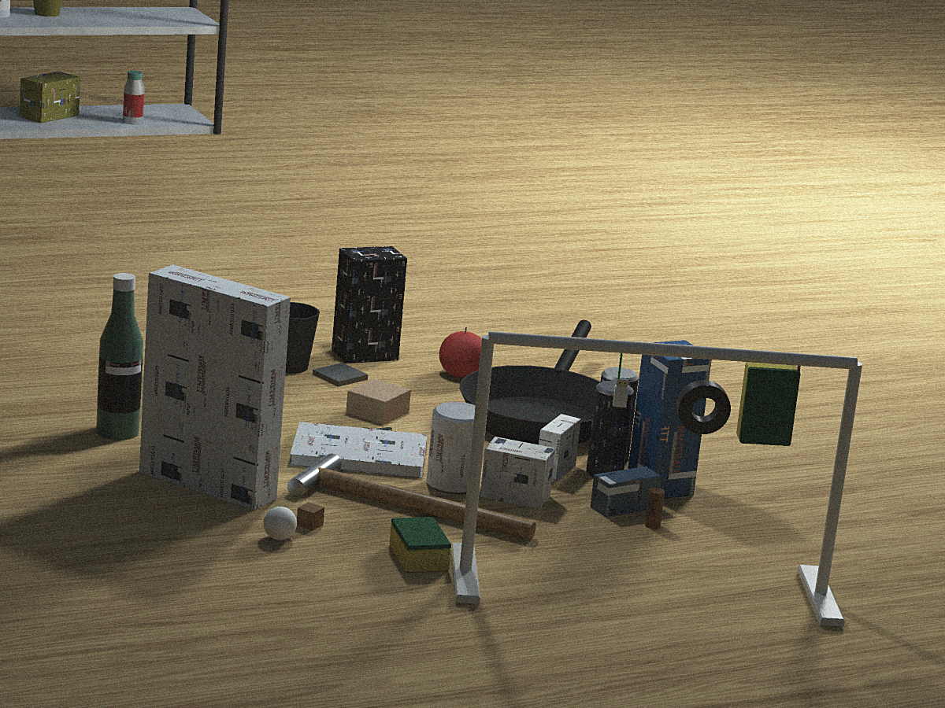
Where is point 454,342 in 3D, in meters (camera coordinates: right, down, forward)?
(-0.027, -0.018, 3.632)

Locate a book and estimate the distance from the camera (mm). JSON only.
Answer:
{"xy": [361, 449], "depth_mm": 3299}

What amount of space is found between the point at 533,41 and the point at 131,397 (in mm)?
3044

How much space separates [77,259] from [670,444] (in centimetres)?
127.3

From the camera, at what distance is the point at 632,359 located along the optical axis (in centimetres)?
381.8

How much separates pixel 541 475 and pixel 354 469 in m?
0.27

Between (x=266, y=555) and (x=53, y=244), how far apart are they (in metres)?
1.31

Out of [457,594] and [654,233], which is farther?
[654,233]

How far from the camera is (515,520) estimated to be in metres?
3.09

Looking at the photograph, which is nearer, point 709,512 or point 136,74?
point 709,512

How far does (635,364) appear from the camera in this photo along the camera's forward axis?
3.80m

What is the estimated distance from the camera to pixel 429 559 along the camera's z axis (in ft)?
9.74

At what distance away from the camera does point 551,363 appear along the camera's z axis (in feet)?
12.36

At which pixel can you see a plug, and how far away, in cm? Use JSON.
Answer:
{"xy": [620, 393], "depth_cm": 289.1}

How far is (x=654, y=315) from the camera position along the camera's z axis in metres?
4.05

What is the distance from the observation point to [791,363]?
9.477 feet

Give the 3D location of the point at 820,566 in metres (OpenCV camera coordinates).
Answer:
(0.440, 0.268, 2.985)

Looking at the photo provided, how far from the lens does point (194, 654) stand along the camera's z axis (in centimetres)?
270.6

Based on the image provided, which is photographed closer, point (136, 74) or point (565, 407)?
point (565, 407)
